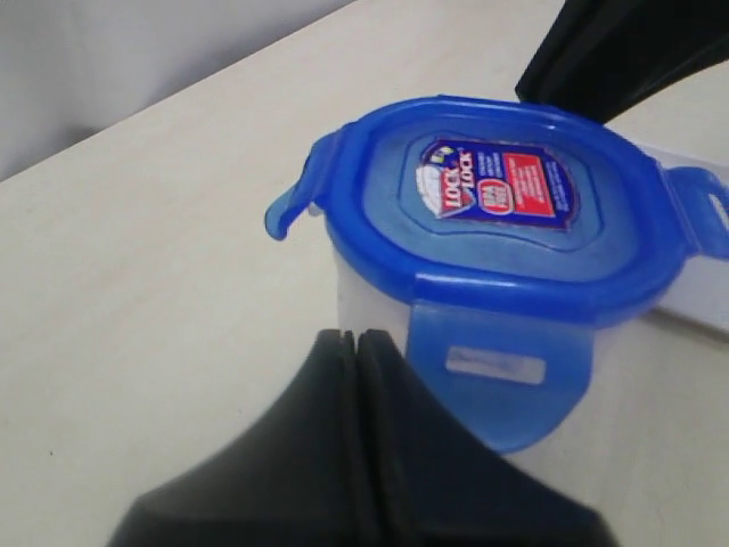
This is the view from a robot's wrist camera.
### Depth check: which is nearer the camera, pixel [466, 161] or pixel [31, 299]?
pixel [466, 161]

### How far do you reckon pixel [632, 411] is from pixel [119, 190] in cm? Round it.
roughly 36 cm

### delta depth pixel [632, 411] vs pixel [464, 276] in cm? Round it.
roughly 17 cm

